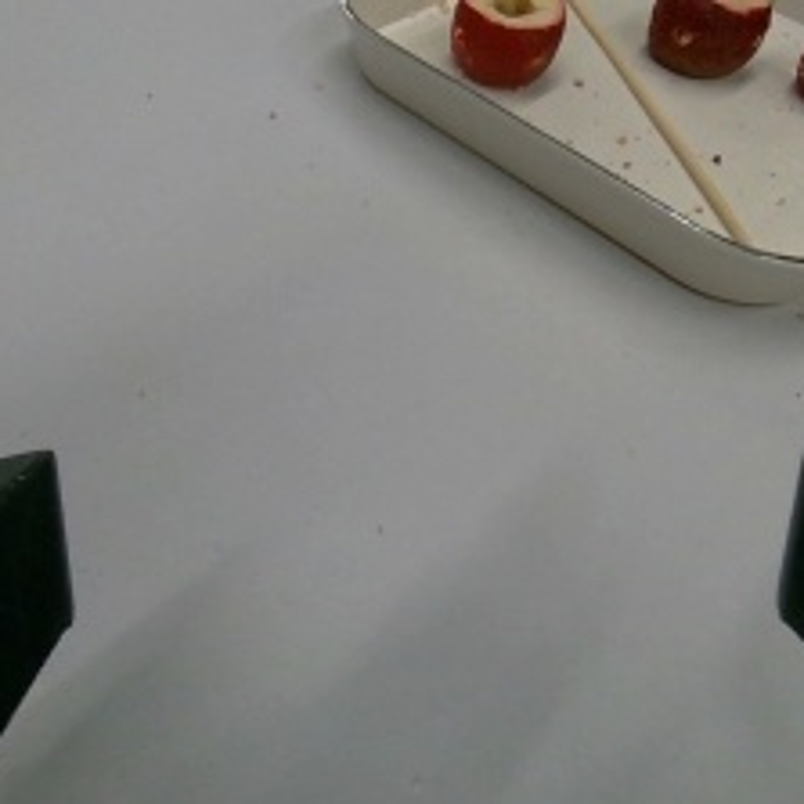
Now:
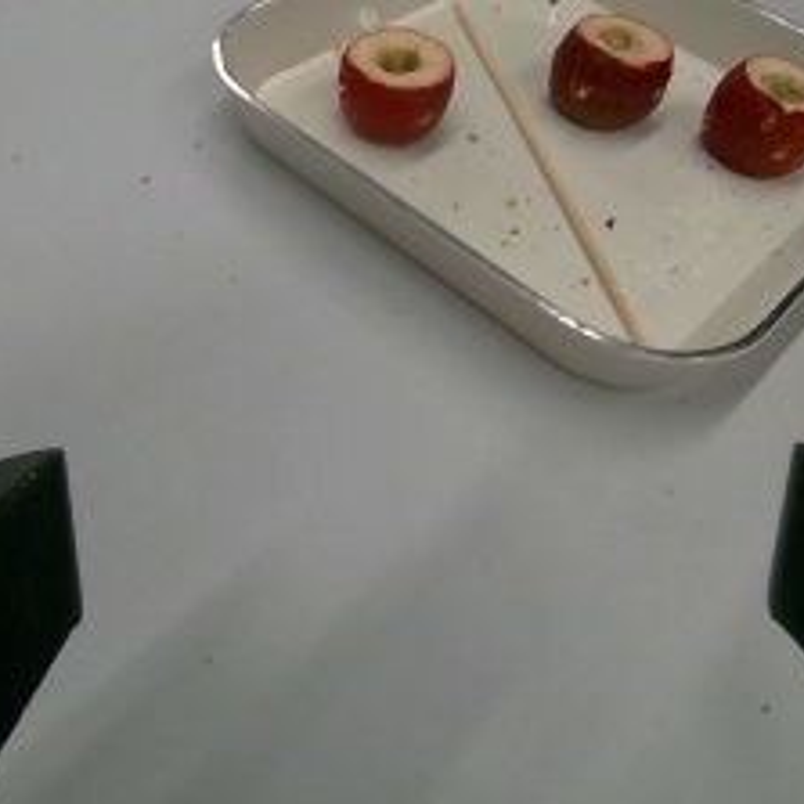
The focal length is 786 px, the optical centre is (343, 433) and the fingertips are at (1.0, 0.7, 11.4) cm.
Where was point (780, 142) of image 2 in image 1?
out of view
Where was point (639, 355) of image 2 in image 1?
[766, 259]
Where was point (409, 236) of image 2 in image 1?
[532, 162]
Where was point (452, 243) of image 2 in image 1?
[576, 158]
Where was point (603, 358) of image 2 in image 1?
[729, 266]
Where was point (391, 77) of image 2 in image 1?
[507, 19]
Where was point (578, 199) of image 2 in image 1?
[684, 138]
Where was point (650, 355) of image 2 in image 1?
[777, 260]
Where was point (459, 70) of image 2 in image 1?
[568, 16]
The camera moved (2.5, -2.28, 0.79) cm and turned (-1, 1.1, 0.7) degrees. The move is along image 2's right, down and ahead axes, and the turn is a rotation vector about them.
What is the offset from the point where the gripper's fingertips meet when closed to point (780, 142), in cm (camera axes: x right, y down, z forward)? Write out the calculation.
Same point in image 1: out of view, so can't triangulate
Depth by eye ≈ 19.7 cm
Right of the camera ≈ 11.1 cm
Down from the camera ≈ -7.4 cm
Offset = (right, down, depth) − fingertips = (11.1, -7.4, 19.7) − (1.0, 0.7, 11.4) = (10.1, -8.1, 8.3) cm
If I closed now, would that point be between the fingertips? no
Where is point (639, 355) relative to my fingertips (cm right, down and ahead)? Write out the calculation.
Same point in image 1: (766, 259)
Lens distortion: small
Without the rotation = (766, 259) rotated by (1, -1.1, -0.7) degrees = (746, 241)
Shift in y = 241 − 355 = -114 px
Pixels from centre = 241 − 433 = -192 px
Depth = (focal length × move down − pixels from centre × move ahead) ÷ shift = (786 × (-2.28) − (-192) × 0.79) ÷ (-114) = (-1792.08 − (-151.68)) ÷ (-114) = -1640.4 ÷ (-114) = 14.4 cm
Right of the camera = (x − centre x) × depth ÷ focal length = (639 − 343) × 14.4 ÷ 786 = 5.4 cm
Down from the camera = (y − centre y) × depth ÷ focal length = (355 − 433) × 14.4 ÷ 786 = -1.4 cm
Offset = (right, down, depth) − fingertips = (5.4, -1.4, 14.4) − (1.0, 0.7, 11.4) = (4.4, -2.1, 3.0) cm
If I closed now, would that point be between the fingertips? no
